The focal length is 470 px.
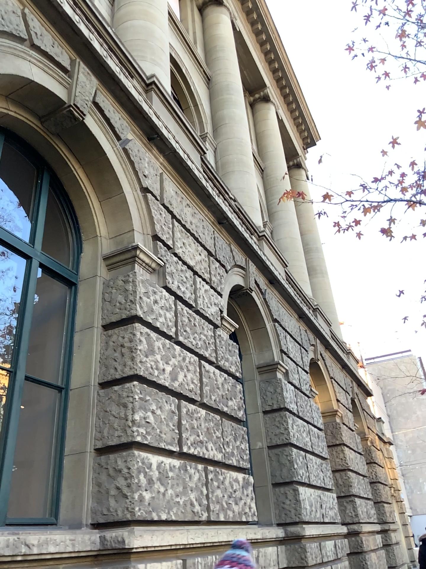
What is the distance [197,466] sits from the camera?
4152mm

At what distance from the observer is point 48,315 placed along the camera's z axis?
459cm

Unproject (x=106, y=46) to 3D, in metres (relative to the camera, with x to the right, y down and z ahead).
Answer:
(-1.01, -2.21, 4.49)

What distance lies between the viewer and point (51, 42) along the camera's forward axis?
153 inches

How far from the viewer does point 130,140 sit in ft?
15.7

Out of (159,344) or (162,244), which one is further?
(162,244)

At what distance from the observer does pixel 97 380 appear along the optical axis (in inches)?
146

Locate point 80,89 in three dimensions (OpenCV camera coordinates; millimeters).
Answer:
(-1154, -1654, 4113)

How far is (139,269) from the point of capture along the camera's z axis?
4.34 metres

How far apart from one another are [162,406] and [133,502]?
806mm

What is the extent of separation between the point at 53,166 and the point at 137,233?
987mm

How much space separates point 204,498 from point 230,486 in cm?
63

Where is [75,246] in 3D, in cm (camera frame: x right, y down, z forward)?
(-131, -30, 450)

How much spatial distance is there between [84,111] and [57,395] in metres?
2.49

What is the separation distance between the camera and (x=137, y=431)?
3.57 metres

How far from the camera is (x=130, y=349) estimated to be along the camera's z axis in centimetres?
387

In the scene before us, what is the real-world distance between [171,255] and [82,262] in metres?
0.96

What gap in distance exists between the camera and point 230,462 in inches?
191

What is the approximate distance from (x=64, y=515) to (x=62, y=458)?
404 millimetres
